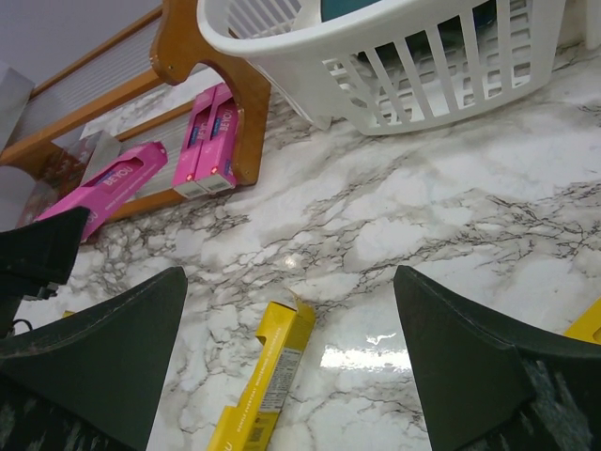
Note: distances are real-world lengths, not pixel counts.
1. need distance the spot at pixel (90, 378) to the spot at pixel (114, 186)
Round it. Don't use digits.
thirty-nine centimetres
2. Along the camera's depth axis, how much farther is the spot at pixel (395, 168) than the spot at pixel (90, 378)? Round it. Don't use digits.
twenty-eight centimetres
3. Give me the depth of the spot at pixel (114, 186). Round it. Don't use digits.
forty-two centimetres
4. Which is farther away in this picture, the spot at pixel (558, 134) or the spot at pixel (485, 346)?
the spot at pixel (558, 134)
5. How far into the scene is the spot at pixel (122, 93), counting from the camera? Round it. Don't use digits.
thirty-nine centimetres
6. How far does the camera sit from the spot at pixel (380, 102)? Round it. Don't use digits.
thirty-five centimetres
